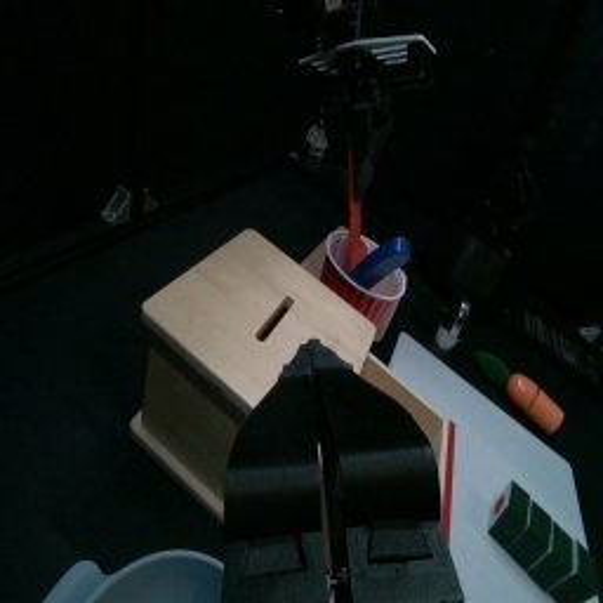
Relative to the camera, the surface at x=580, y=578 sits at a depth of three hundred twenty-three millimetres.
